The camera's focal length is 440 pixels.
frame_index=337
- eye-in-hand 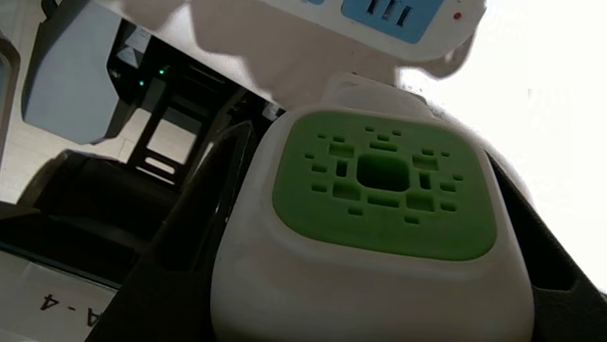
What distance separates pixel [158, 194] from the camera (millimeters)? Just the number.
441

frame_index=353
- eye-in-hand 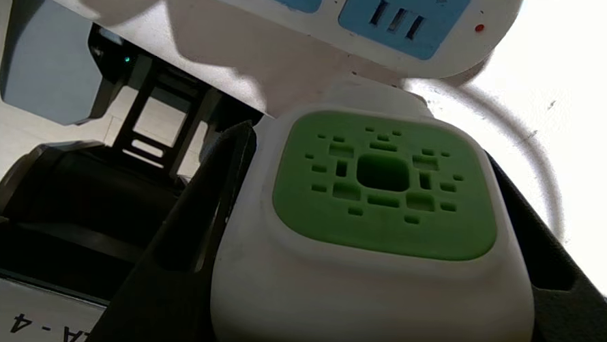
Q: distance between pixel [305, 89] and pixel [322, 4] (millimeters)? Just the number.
59

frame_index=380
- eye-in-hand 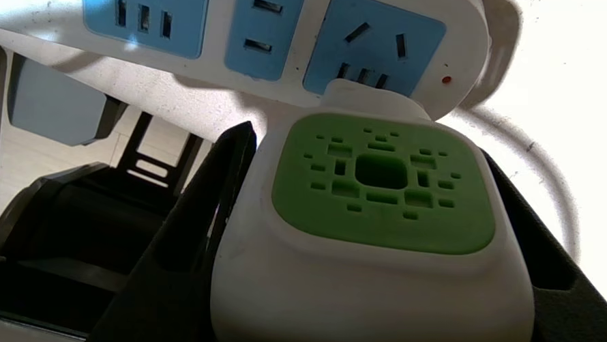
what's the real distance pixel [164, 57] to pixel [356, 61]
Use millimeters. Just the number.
66

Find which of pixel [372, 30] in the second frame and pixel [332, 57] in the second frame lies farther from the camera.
pixel [332, 57] in the second frame

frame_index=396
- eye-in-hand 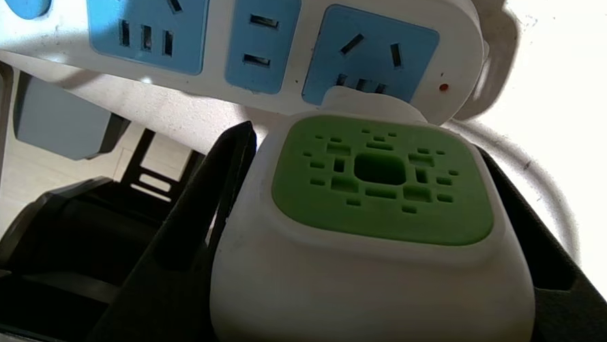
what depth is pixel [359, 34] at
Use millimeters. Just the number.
143

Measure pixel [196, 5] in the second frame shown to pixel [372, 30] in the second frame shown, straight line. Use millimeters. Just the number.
75

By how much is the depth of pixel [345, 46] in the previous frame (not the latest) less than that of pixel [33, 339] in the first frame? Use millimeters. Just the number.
129

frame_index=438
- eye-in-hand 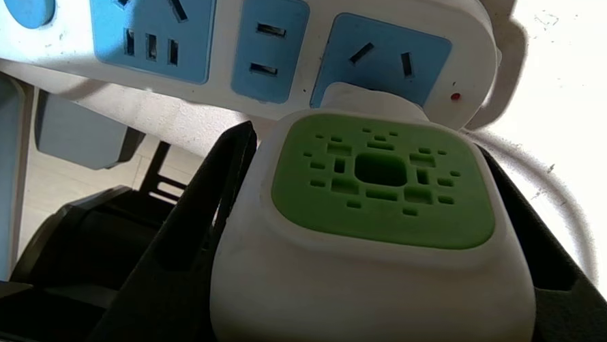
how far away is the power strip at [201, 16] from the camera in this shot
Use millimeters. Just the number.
137

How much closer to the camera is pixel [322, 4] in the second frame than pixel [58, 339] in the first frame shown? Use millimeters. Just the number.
127

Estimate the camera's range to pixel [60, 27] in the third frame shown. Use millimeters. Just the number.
149

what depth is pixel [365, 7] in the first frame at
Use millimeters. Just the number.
182

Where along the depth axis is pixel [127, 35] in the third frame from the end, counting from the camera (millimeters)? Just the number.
148

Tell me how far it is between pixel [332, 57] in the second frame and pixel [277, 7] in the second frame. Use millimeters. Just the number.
48

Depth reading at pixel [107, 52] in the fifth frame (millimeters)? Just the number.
148

